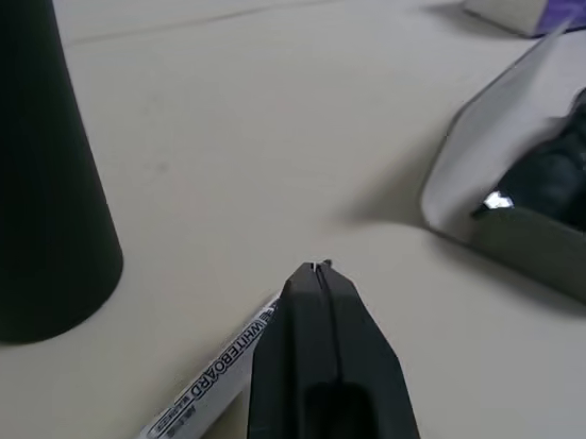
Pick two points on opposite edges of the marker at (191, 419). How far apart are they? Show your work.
True size ≈ 1.3 cm
Edges: (173, 402), (204, 432)
Apparent size = √((204 - 173)² + (432 - 402)²) = 43 px
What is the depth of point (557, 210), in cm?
16.7
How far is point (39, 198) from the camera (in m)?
0.12
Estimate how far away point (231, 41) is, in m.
0.34
